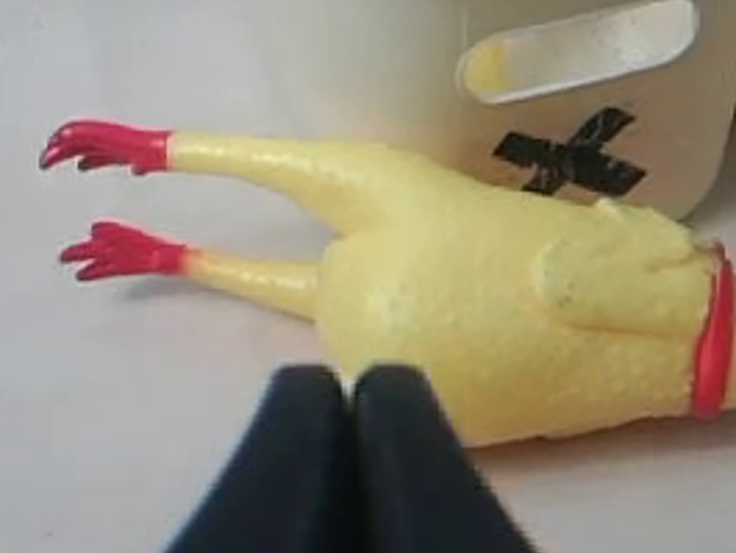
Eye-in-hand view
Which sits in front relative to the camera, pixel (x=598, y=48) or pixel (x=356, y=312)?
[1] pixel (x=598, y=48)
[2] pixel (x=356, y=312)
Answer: 2
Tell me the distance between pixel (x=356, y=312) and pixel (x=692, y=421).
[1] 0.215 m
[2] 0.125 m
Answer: 2
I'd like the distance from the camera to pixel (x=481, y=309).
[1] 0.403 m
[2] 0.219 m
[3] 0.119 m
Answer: 1
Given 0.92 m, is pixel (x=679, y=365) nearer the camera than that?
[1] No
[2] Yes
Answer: 2
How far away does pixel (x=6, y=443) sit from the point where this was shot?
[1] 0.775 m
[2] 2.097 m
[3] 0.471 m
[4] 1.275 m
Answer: 3
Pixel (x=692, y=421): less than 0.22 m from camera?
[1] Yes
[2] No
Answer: 2
